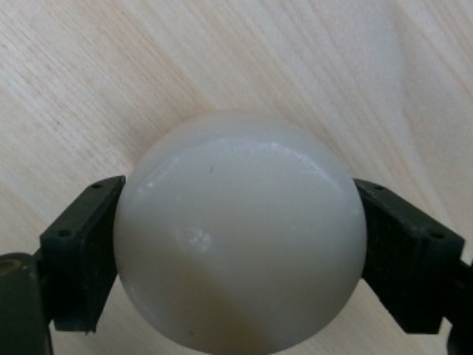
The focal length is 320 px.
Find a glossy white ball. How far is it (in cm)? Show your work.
Position in the image: (241, 228)
Opposite edges: (116, 232), (364, 232)
Apparent size = 364 - 116 = 248 px
True size: about 6.1 cm
Depth = focal length * true size / apparent size = 320 * 6.1 / 248 = 7.9 cm
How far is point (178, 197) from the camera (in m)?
0.074
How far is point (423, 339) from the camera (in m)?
0.150
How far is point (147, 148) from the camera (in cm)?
12.3
